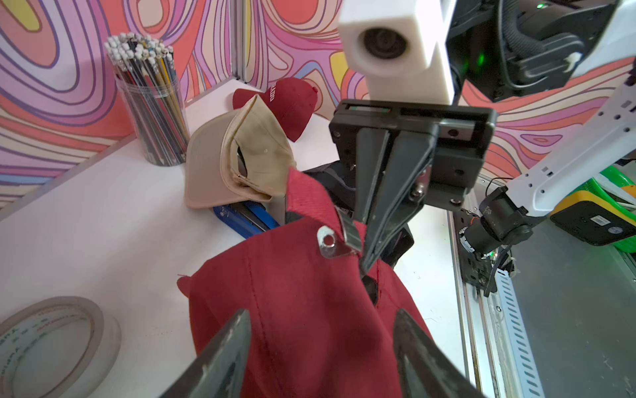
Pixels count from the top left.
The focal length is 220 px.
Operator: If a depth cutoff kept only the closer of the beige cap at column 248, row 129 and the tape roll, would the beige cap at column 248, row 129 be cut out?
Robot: Yes.
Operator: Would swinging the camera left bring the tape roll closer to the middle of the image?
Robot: Yes.
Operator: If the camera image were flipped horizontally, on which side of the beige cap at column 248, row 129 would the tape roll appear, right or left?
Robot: Right.
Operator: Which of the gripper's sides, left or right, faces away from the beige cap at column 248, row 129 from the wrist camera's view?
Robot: Right.
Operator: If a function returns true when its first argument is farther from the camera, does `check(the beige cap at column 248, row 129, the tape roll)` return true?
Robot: Yes.
